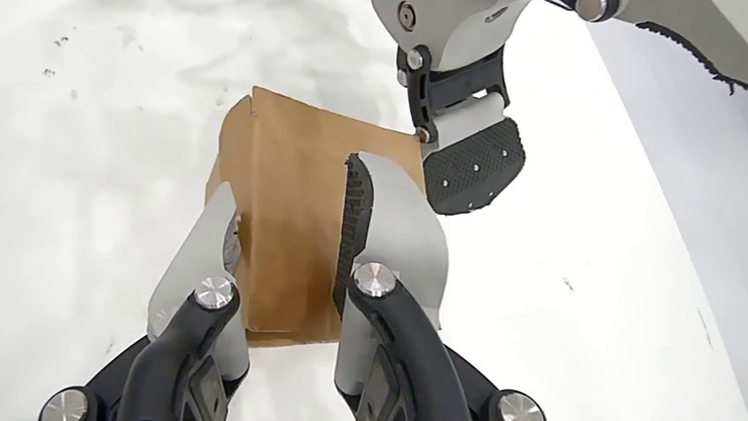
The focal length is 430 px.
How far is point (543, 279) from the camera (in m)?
0.287
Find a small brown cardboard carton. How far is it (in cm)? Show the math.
Pixel: (282, 151)
Edge pixels: (263, 345), (336, 113)
Span in pixels = √((336 − 263)² + (345 − 113)²) = 243 px
Physical span ≈ 7.6 cm
Depth = focal length × physical span ÷ span in pixels = 430 × 7.6 ÷ 243 = 13.4 cm
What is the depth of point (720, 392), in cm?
30.9
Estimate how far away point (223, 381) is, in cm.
9.1
